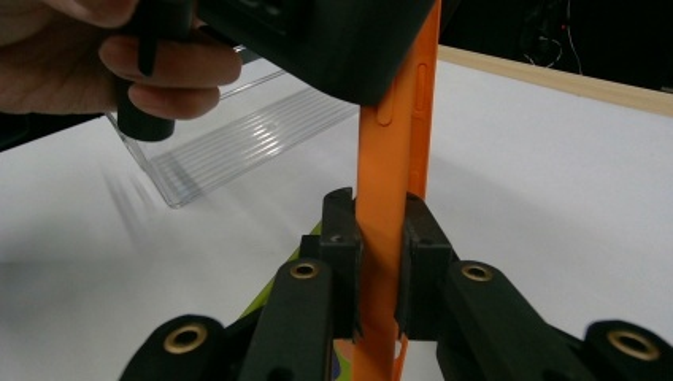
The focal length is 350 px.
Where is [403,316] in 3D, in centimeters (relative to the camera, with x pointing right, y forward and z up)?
(1.5, 7.9, -2.9)

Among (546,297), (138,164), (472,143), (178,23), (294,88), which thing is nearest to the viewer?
(178,23)

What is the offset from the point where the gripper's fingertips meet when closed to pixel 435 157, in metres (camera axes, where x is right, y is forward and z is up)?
(0.075, 0.180, 0.034)

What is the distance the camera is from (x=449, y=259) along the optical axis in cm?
7.3

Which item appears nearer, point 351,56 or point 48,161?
point 351,56

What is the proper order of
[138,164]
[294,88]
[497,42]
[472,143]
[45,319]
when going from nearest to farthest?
[45,319], [472,143], [138,164], [294,88], [497,42]

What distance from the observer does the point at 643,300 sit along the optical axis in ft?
0.588

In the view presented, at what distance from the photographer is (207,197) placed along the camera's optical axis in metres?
0.289

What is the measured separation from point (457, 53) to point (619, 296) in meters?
0.423

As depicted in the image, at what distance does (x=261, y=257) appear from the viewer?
23.3cm

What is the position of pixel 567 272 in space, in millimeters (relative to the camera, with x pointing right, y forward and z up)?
(133, 197, -47)

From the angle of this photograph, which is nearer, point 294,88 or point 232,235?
point 232,235

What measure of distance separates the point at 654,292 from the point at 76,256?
1.216ft

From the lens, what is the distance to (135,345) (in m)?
0.196

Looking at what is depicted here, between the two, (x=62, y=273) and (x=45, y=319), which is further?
(x=62, y=273)

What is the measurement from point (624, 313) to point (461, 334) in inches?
6.73

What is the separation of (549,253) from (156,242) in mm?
269

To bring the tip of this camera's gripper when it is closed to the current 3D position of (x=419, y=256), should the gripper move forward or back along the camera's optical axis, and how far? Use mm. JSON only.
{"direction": "back", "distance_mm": 39}

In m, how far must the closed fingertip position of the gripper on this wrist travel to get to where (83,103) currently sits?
0.139

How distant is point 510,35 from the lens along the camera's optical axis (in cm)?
122.6

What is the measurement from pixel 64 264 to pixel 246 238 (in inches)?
5.43

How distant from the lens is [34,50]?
0.448 ft

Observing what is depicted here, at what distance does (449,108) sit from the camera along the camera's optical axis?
0.349 meters

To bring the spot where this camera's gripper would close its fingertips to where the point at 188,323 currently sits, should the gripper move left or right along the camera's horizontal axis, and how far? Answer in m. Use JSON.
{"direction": "left", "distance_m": 0.034}

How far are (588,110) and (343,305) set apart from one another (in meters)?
0.349

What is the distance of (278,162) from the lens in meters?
0.315

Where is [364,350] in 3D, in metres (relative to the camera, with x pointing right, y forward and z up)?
(0.007, 0.089, -0.042)
